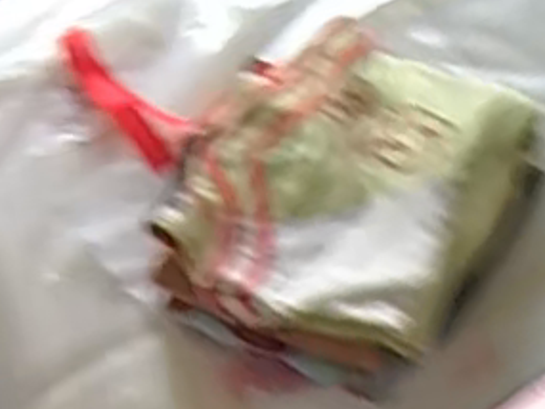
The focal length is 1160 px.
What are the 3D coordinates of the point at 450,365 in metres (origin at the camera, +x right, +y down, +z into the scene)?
(0.148, 0.134, 0.957)

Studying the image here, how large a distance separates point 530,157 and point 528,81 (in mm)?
120

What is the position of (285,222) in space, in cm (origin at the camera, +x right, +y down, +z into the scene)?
(1.1, 1.5, 94.7)

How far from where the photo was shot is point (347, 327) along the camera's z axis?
2.896 feet

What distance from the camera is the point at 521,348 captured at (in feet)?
3.158

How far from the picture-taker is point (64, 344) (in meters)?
1.030

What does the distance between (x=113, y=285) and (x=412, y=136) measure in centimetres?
29.1

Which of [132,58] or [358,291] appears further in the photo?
[132,58]

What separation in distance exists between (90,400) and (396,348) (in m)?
0.272

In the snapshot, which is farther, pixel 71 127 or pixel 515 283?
pixel 71 127

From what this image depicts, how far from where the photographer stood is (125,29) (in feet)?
3.974

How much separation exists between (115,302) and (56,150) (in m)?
0.178

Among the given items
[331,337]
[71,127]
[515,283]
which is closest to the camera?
[331,337]

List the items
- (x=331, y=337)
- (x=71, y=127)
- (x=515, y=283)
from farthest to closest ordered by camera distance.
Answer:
(x=71, y=127) > (x=515, y=283) > (x=331, y=337)

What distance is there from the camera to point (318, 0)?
3.877 ft

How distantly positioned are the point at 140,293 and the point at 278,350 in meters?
0.152

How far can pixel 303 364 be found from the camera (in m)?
0.922

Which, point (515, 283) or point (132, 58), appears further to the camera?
point (132, 58)

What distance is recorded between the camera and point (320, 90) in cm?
101.8

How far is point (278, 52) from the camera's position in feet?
3.816

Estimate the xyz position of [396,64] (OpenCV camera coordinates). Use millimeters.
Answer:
(118, -134, 1099)

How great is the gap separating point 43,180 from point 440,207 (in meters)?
0.380

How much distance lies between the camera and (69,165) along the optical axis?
110.0 cm
